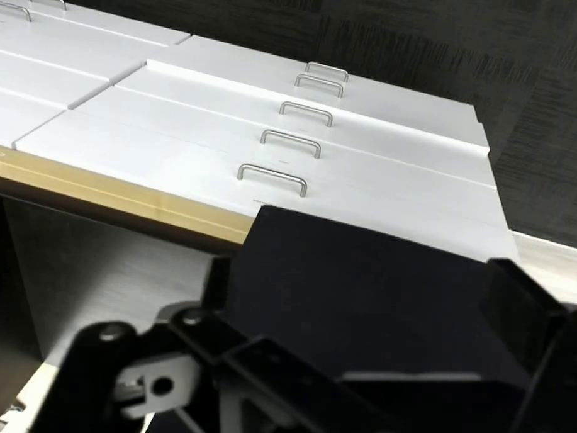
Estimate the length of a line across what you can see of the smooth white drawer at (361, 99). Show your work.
Real size ~ 75.7 cm
Endpoints: (168, 50), (483, 130)
Size in pixels = sqrt((483 - 168)**2 + (130 - 50)**2) = 325 px
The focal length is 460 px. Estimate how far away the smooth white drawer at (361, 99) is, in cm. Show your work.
Distance = focal length * real size / size in pixels = 460 * 75.7 / 325 = 107.1 cm
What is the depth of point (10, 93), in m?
0.807
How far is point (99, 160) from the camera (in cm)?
68.9
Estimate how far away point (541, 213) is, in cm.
141.2
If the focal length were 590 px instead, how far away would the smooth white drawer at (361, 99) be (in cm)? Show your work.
Distance = focal length * real size / size in pixels = 590 * 75.7 / 325 = 137.4 cm
